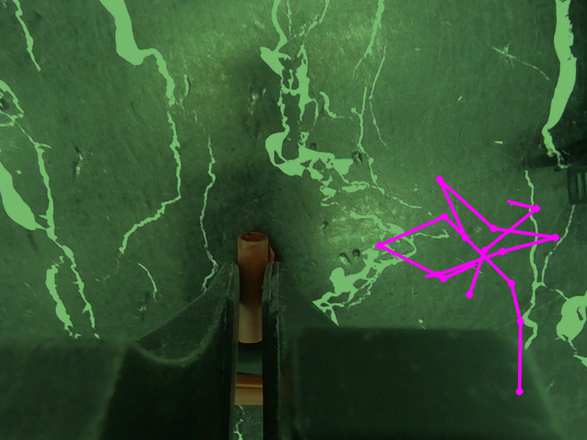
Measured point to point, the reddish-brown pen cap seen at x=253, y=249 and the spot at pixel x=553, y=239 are 5 inches apart.
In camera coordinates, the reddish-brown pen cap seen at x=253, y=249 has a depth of 5 inches.
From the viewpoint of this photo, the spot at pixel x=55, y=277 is 6 inches away.
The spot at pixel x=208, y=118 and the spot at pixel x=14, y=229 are 3 inches apart.
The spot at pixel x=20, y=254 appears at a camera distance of 6 inches.
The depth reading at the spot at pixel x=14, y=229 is 6 inches.
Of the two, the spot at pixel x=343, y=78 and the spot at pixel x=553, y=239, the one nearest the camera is the spot at pixel x=343, y=78.
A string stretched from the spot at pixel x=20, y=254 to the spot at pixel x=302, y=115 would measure 5 inches.
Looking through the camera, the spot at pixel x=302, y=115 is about 5 inches away.
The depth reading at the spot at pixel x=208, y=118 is 5 inches.
